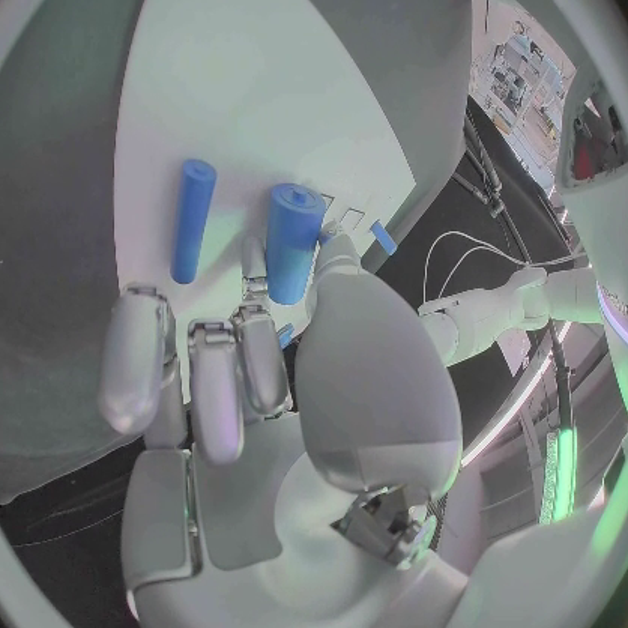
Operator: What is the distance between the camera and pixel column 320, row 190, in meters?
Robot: 0.138 m
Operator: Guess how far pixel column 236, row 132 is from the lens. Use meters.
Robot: 0.066 m
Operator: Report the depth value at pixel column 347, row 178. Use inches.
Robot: 5.9 in
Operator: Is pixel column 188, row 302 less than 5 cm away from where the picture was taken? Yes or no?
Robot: no
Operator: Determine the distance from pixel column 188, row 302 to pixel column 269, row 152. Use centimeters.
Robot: 9.5 cm
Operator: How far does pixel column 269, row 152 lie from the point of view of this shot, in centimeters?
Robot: 8.5 cm
